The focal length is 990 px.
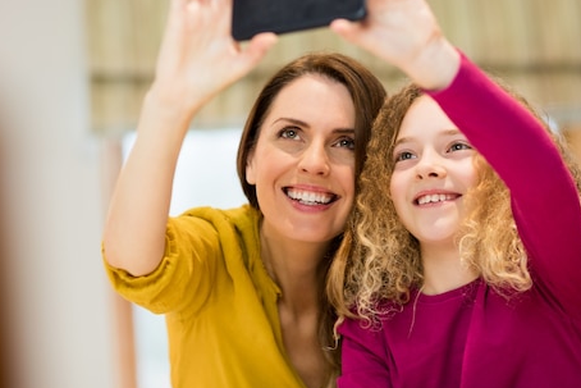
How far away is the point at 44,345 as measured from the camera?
321cm

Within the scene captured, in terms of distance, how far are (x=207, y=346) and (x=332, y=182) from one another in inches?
10.6

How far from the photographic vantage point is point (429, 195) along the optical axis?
1.17 m

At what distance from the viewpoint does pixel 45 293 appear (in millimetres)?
3240

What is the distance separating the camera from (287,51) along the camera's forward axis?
3414 mm

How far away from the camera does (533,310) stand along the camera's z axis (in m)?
1.10

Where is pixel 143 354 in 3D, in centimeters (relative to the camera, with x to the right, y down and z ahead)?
(-48, 53, 326)

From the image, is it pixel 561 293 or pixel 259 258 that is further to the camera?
pixel 259 258

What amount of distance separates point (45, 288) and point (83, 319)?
162mm

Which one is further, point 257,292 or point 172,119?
point 257,292

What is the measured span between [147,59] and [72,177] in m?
0.46

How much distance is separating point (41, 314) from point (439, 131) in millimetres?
2337

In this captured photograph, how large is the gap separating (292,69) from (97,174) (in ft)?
6.59

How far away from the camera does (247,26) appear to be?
0.95 metres

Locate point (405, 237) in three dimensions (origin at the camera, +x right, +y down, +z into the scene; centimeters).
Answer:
(14, 5, 124)

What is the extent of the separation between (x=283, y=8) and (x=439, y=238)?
15.0 inches

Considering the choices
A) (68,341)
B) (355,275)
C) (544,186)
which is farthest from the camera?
(68,341)

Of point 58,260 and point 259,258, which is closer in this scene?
point 259,258

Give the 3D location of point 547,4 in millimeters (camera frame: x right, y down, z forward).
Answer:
(925, -683, 3579)

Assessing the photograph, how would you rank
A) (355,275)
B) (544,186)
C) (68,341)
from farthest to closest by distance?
(68,341) > (355,275) > (544,186)

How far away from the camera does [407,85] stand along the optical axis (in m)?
1.25

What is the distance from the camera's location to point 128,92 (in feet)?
10.7

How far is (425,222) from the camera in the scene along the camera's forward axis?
45.7 inches
